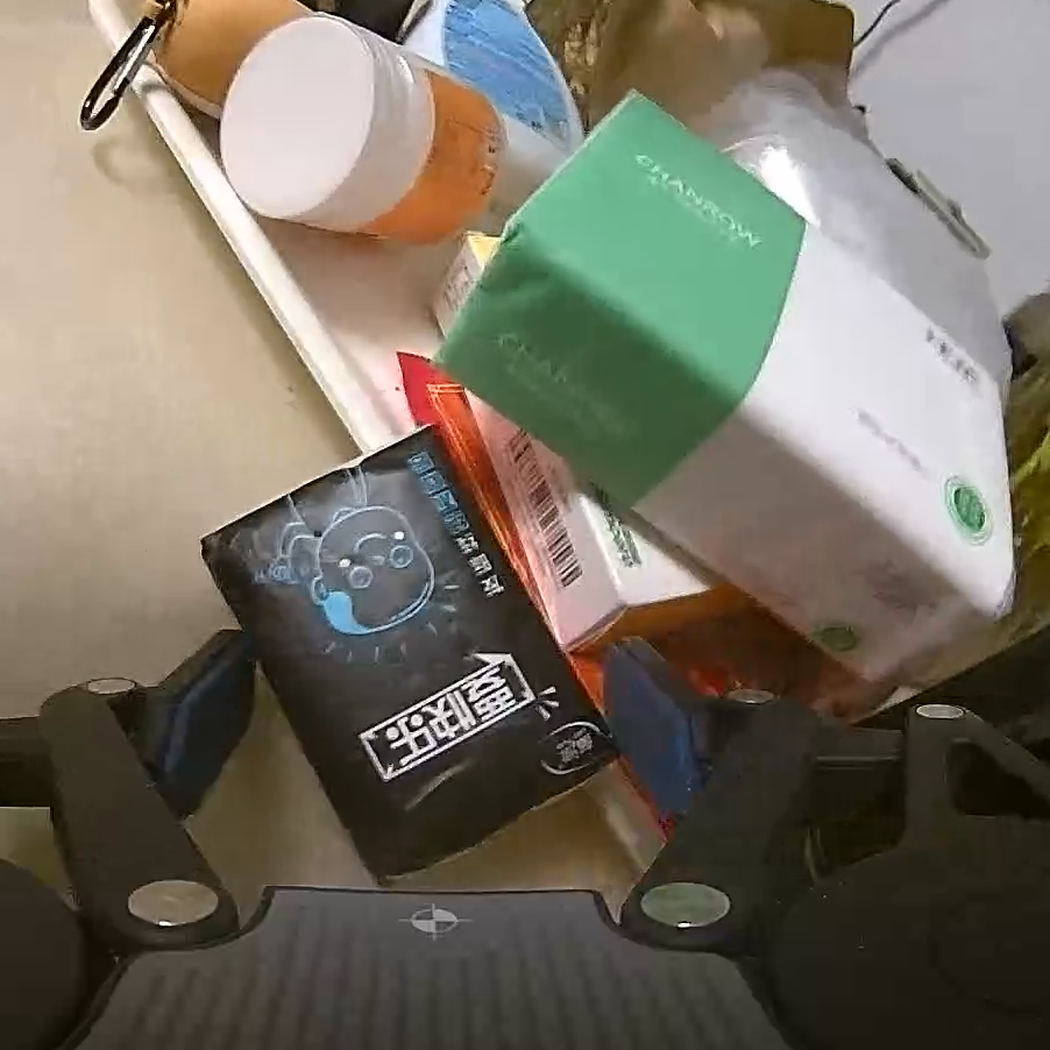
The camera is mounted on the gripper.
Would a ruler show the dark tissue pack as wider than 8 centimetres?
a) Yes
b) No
b
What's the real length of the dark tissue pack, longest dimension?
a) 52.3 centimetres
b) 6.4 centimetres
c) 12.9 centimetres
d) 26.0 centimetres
b
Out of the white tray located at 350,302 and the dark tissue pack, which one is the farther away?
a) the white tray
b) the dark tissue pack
a
